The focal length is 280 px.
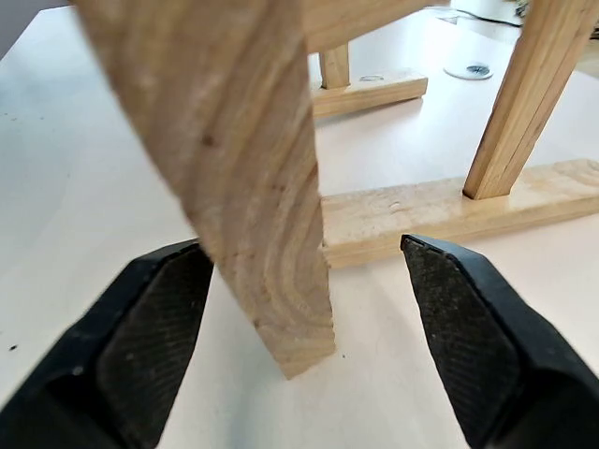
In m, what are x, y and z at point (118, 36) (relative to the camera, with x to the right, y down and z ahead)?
(-0.028, -0.029, 0.042)

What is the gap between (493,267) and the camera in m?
0.067

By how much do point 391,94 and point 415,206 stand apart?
175mm

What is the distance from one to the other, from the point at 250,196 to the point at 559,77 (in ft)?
0.501

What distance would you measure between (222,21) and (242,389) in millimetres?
125

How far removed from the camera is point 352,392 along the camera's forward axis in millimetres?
119

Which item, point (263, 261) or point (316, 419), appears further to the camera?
point (316, 419)

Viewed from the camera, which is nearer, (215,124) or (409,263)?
(215,124)

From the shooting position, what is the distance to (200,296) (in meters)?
0.085

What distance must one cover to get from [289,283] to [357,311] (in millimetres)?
69

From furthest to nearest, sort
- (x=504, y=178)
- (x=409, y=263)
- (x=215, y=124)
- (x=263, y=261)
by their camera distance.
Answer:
1. (x=504, y=178)
2. (x=409, y=263)
3. (x=263, y=261)
4. (x=215, y=124)

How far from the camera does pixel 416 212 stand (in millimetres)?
167

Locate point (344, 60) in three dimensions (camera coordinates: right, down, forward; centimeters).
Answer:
(3.7, -16.2, 26.6)

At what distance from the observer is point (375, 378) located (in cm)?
12.3

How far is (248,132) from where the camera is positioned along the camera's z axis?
5.7cm

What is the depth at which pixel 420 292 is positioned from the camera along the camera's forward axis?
0.090 meters

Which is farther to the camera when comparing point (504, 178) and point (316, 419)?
point (504, 178)

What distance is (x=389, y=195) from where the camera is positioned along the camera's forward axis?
17.8 centimetres

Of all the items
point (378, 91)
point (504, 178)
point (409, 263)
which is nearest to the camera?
point (409, 263)

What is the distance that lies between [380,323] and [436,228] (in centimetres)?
6.5

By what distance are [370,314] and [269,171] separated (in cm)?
10.4

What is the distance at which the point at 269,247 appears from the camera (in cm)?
7.3

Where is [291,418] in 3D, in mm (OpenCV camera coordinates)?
(-5, 74, 114)
